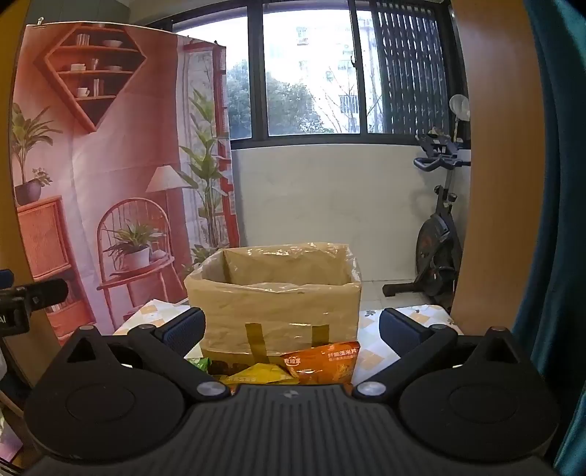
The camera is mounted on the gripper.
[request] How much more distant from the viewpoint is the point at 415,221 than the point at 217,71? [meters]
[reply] The point at 415,221 is 0.44 m farther back.
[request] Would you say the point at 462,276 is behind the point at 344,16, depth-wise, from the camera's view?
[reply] No.
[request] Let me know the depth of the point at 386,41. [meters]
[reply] Around 1.58 m.
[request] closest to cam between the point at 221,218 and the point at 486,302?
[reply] The point at 486,302, it seems.
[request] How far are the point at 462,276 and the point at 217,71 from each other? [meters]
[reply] Roughly 1.65 m.
